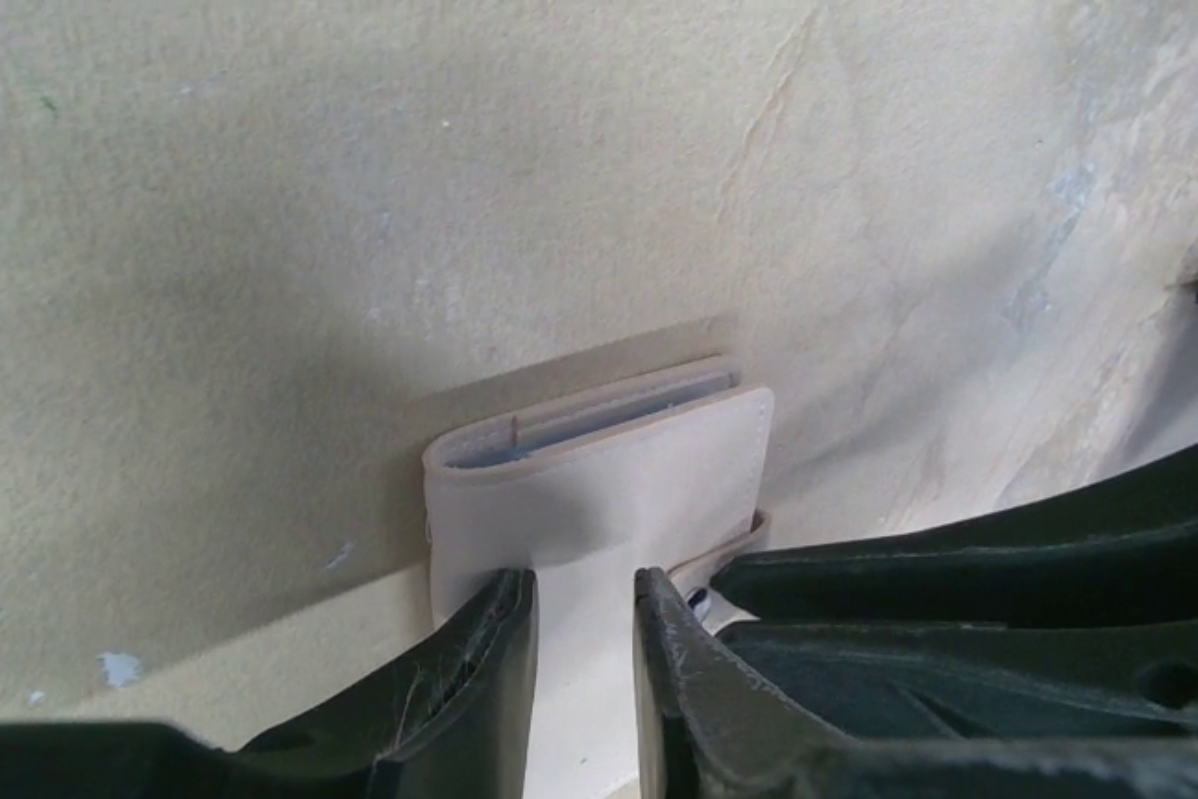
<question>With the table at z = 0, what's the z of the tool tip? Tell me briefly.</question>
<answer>I'd estimate 2.4cm.</answer>
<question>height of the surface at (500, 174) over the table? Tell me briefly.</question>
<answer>Its height is 0.0cm.</answer>
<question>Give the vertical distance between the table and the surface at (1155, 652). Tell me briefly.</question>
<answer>Its height is 9.7cm.</answer>
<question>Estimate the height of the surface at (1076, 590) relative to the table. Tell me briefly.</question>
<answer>It's 7.8cm up.</answer>
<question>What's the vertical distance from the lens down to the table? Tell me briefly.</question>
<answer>The camera is at 11.5cm.</answer>
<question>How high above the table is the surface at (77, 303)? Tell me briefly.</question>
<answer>It's 0.0cm up.</answer>
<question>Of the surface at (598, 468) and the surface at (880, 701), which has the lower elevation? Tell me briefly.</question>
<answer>It's the surface at (598, 468).</answer>
